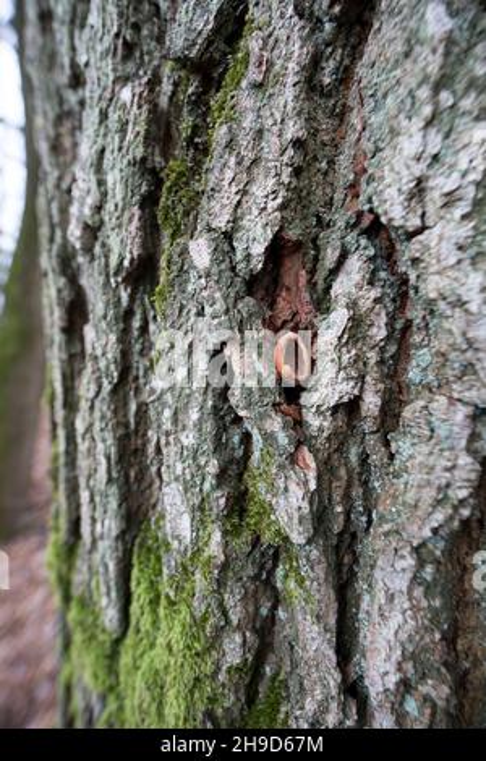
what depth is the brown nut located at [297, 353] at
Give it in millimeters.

202 mm

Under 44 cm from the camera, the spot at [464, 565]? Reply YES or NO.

YES

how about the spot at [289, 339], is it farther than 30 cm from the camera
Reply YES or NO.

NO

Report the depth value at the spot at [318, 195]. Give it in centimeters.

19.8 cm

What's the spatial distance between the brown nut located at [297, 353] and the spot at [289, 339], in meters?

0.006 m

